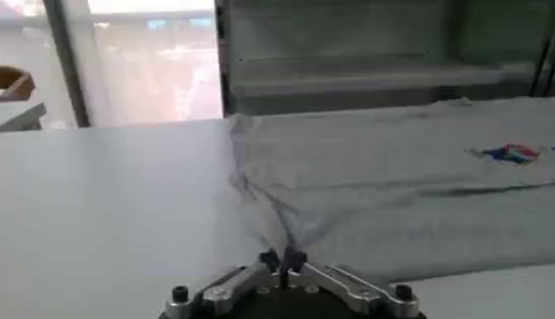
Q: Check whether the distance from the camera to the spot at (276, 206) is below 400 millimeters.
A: yes
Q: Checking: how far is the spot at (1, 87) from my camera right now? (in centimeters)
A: I'd say 135.2 centimeters.
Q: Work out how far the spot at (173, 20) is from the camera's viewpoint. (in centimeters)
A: 146.5 centimeters or so.
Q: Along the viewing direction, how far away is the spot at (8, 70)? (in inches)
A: About 52.4 inches.
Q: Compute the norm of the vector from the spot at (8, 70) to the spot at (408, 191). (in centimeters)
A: Straight line: 164.0 centimeters.
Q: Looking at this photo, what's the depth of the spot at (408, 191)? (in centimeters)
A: Maybe 30.3 centimeters.
